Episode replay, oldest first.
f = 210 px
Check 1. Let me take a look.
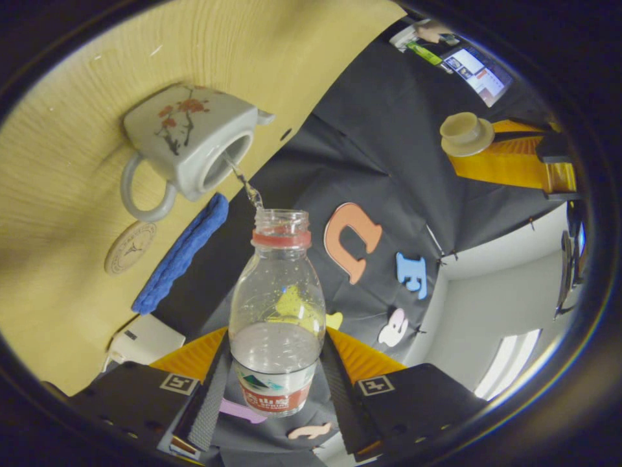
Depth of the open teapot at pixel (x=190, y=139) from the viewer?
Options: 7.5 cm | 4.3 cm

7.5 cm

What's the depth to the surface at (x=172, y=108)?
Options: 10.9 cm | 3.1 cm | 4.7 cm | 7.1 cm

7.1 cm

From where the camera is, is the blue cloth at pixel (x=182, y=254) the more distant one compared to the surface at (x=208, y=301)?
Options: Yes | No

No

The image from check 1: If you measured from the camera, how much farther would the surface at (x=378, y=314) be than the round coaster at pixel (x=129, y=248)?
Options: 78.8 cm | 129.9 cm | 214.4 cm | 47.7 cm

78.8 cm

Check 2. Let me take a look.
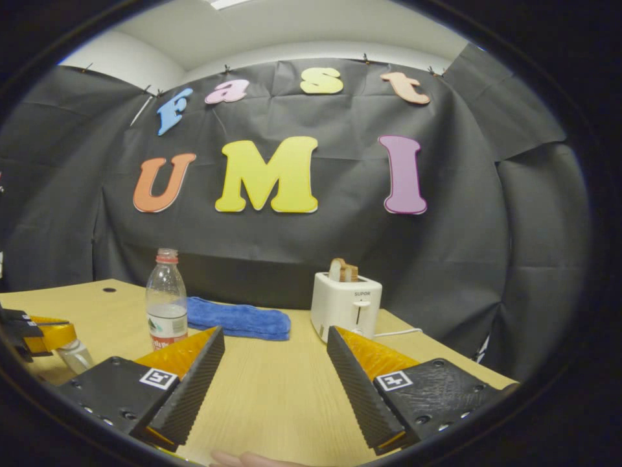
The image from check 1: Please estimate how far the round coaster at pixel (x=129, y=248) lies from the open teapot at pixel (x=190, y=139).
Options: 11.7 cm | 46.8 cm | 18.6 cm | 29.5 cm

18.6 cm

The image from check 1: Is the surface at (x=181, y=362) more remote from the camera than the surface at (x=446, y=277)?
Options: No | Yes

No

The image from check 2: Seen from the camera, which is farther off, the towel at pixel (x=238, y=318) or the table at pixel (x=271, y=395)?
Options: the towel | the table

the towel

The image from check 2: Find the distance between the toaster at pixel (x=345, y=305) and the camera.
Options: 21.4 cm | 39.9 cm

39.9 cm

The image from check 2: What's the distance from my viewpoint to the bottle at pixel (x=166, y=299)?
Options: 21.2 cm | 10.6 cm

21.2 cm

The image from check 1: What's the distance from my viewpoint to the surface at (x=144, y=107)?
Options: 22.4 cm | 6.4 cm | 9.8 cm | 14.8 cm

6.4 cm

